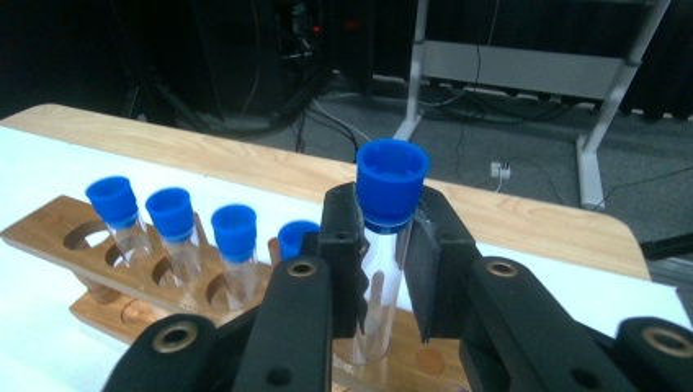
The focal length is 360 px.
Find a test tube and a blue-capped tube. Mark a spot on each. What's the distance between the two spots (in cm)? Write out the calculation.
Test tube: at (108, 191), depth: about 14.9 cm
Blue-capped tube: at (234, 218), depth: about 13.5 cm
Offset across the image: about 5.9 cm
Depth offset = 14.9 - 13.5 = 1.4 cm
Straight-line distance = sqrt(offset across the image^2 + depth offset^2) = sqrt(5.9^2 + 1.4^2) = 6.1 cm
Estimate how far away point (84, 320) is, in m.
0.23
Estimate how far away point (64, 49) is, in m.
1.21
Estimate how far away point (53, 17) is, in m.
1.16
